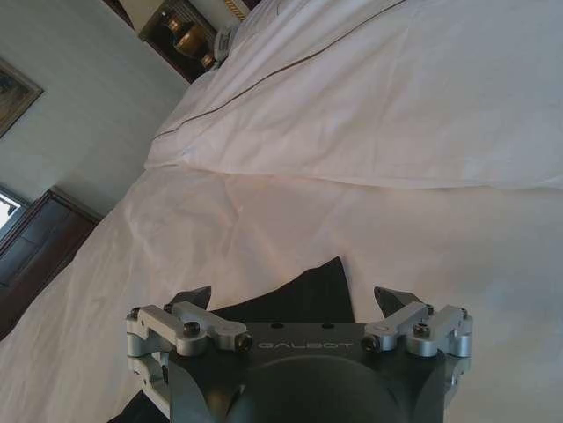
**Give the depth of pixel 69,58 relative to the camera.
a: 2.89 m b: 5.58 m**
a: 2.89 m

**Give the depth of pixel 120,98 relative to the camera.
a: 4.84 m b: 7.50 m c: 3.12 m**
c: 3.12 m

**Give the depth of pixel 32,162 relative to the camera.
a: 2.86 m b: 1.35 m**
a: 2.86 m

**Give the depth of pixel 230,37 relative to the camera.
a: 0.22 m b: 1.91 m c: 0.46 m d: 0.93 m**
b: 1.91 m

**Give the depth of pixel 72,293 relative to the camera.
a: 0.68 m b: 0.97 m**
b: 0.97 m

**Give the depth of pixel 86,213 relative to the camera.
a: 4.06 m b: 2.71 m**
b: 2.71 m

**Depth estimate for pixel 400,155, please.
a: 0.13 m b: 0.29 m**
b: 0.29 m

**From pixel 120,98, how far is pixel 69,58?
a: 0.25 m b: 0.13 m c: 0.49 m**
c: 0.49 m

